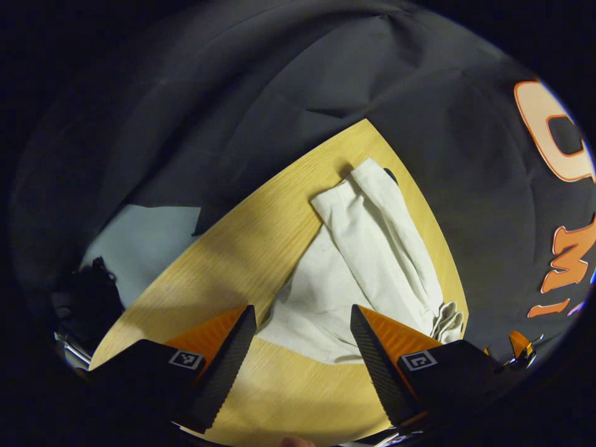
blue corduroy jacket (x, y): Blue corduroy jacket not visible.
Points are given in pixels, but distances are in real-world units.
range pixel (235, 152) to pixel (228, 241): 15 inches.
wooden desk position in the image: (254, 248)
